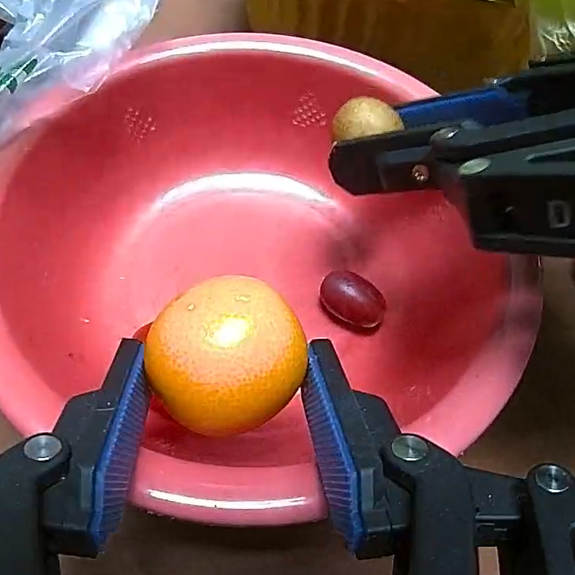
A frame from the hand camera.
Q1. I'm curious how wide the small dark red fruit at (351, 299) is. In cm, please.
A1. 2.7 cm

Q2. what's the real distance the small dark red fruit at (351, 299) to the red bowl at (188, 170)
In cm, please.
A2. 9.5 cm

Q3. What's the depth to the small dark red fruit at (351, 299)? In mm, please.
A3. 182 mm

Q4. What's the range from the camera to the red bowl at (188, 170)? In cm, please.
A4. 22.6 cm

